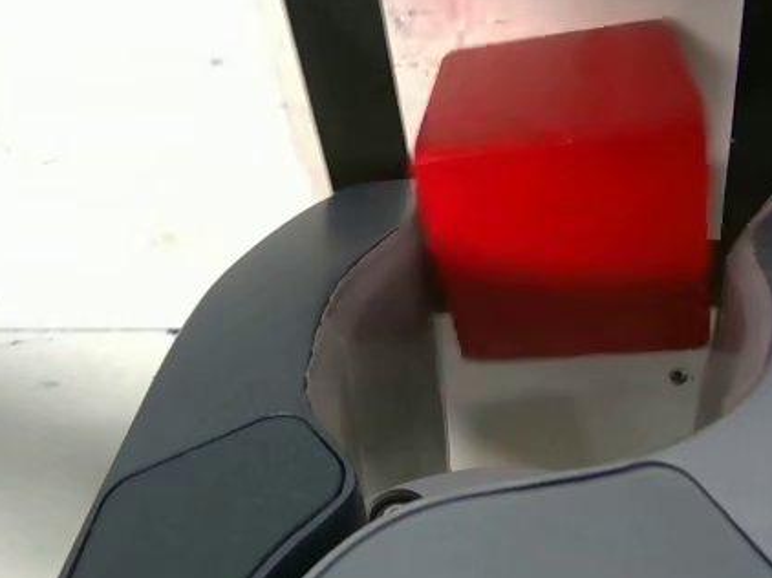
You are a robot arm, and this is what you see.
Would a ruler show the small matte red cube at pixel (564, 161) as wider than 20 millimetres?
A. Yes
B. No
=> A
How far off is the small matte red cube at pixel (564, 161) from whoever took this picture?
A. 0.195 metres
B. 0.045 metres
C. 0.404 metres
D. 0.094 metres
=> D
